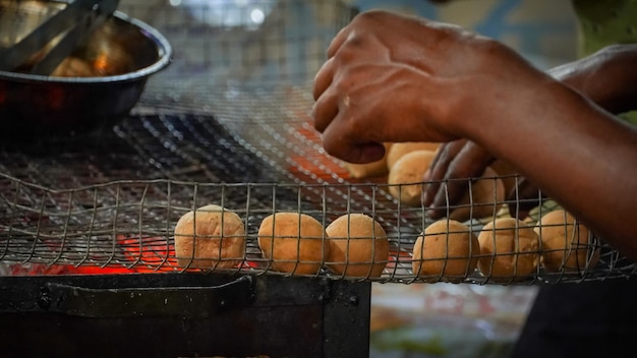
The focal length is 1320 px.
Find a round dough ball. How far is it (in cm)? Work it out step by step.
Location: (210, 238)
Opposite edges: (175, 241), (244, 236)
Size in the image = √((244 - 175)² + (241 - 236)²) = 69 px
True size ≈ 4.6 cm
Distance from the camera = focal length · true size / size in the image = 1320 · 4.6 / 69 = 88.0 cm
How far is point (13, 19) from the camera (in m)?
1.243
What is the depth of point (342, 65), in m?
0.859
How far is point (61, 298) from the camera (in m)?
0.857
